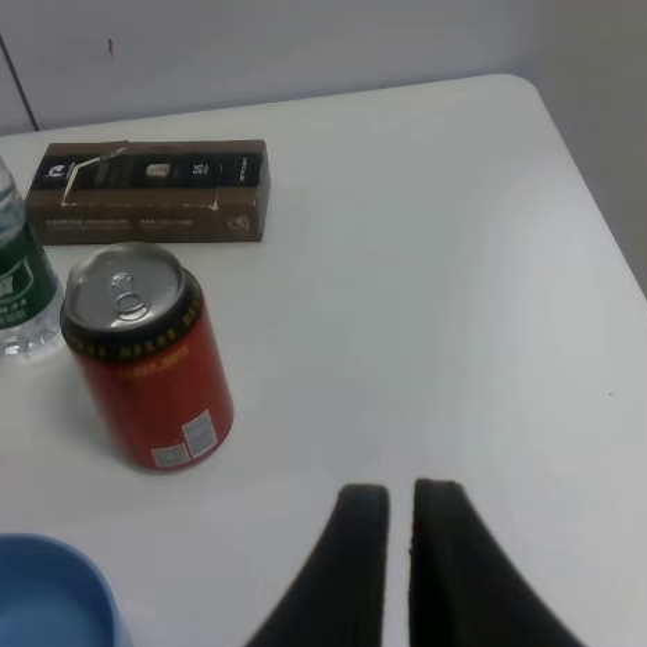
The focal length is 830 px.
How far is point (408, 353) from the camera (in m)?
0.498
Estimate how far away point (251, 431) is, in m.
0.465
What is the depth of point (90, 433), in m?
0.468
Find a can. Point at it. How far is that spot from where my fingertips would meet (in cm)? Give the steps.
Where the fingertips would meet: at (407, 552), depth: about 12.0 cm
Can: at (149, 356), depth: about 37.5 cm
Ahead = object depth - fingertip depth = 37.5 - 12.0 = 25.5 cm
Right of the fingertips: about -10.6 cm
Down from the fingertips: about -2.3 cm
Straight-line distance = sqrt(ahead^2 + right^2 + down^2) = sqrt(25.5^2 + (-10.6)^2 + (-2.3)^2) = 27.7 cm
